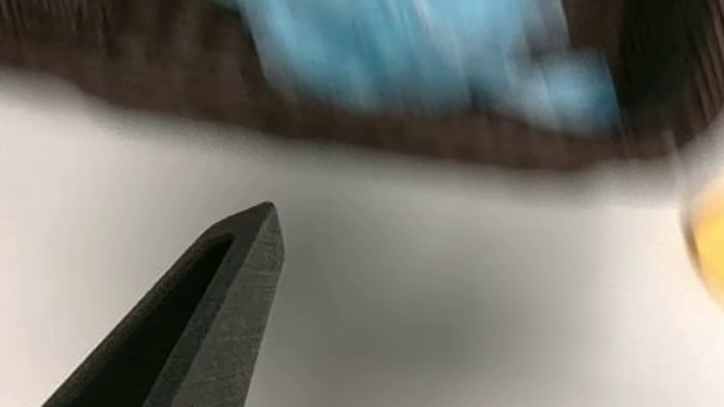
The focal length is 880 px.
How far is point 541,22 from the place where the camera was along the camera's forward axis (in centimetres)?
41.5

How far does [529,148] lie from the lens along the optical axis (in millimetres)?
278

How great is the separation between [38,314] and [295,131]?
0.161m

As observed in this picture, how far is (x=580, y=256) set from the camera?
1.229ft

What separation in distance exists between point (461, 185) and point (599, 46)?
0.095 metres

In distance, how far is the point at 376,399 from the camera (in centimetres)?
35.9

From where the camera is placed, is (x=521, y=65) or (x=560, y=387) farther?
(x=521, y=65)

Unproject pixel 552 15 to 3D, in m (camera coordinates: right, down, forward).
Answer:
(0.091, -0.089, 0.416)

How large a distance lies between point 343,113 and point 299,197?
11.3cm

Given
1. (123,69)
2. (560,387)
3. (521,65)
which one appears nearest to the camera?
(123,69)

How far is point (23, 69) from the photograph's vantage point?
12.64 inches

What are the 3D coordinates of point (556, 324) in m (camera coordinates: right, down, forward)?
(0.083, 0.051, 0.363)

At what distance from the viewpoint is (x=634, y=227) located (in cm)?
37.8

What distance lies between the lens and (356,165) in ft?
1.333

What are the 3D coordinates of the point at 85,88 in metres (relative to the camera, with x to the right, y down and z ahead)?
(-0.089, -0.037, 0.319)

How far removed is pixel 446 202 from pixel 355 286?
5.5 cm

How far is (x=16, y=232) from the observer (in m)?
0.410

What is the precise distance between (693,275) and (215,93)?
210 mm

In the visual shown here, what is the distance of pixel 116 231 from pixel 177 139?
0.163 ft

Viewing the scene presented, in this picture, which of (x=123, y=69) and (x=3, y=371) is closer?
(x=123, y=69)

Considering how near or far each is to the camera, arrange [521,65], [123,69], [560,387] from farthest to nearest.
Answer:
[521,65], [560,387], [123,69]

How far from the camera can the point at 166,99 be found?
1.015ft
